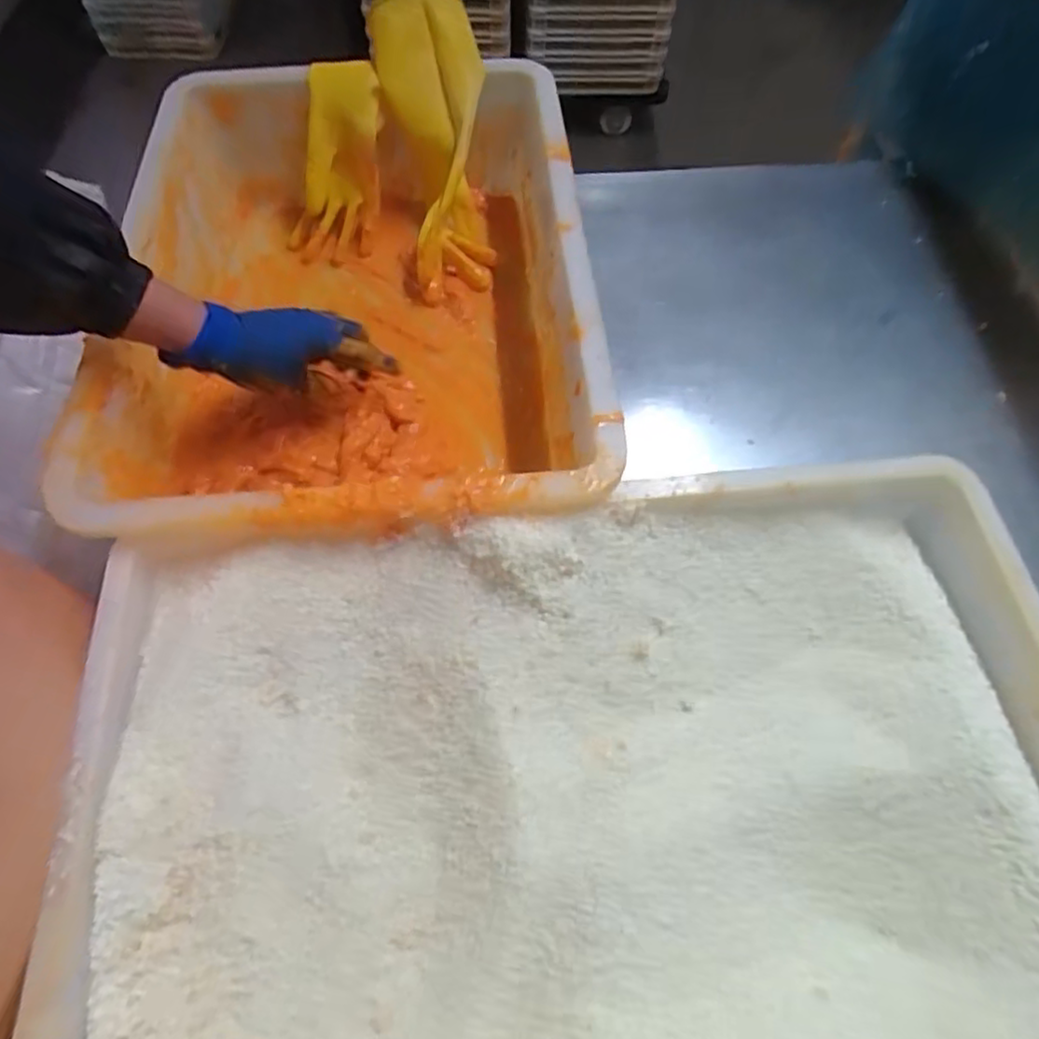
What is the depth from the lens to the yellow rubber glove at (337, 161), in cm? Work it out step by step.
Edges: (356, 60), (335, 262)
True size across the view ≈ 21.4 cm
Size in pixels = √((356 − 335)² + (262 − 60)²) = 203 px
Focal length ≈ 700 px
Distance = focal length × true size / size in pixels = 700 × 21.4 / 203 = 73.8 cm
